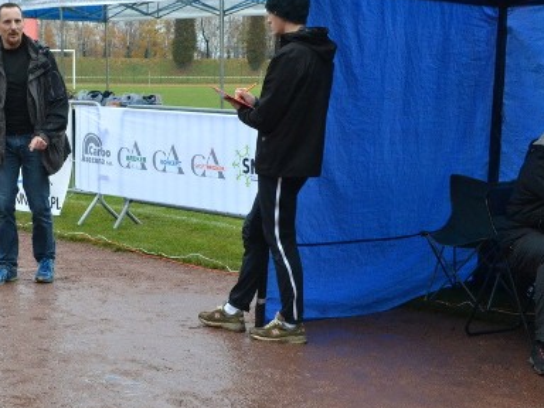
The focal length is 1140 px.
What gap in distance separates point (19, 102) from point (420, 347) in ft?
11.1

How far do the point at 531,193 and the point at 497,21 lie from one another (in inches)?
88.9

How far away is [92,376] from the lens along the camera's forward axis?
20.0ft

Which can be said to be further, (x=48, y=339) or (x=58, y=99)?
(x=58, y=99)

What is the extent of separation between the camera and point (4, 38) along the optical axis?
8075mm

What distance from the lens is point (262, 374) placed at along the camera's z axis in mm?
6265

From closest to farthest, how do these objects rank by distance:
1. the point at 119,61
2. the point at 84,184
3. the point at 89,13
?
the point at 84,184, the point at 89,13, the point at 119,61

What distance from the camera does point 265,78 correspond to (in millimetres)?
6695

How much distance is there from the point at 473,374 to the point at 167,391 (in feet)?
5.79

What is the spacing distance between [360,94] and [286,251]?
4.65 feet

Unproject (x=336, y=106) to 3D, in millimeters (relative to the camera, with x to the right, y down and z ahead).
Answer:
(419, -637, 7563)

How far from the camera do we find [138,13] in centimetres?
2030

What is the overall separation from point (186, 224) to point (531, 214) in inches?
205

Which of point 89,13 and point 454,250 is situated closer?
point 454,250

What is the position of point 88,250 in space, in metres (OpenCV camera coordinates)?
(-1.65, 0.42, 10.17)

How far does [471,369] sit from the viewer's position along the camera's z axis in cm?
659

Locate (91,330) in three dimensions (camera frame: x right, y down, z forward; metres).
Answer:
(-1.14, 0.80, 7.11)

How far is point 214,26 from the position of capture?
64591 mm

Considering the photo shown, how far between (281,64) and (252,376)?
1.81m

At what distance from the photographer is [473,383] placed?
6.28 metres

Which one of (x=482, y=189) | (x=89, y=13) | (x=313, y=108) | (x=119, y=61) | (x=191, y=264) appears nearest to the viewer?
(x=313, y=108)

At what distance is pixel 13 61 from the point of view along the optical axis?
819 cm
